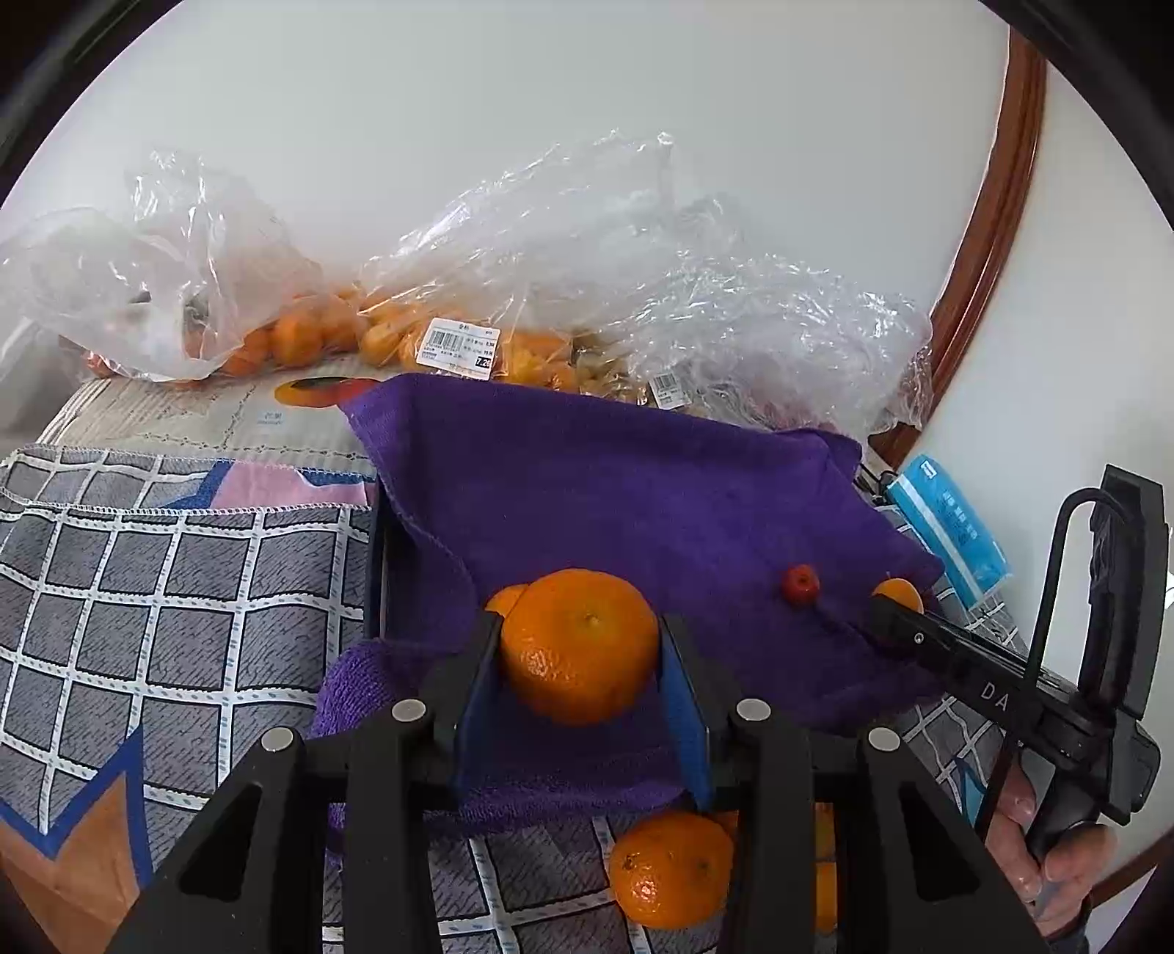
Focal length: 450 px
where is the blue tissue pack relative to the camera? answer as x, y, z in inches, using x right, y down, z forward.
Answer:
(13.4, -0.3, 13.4)
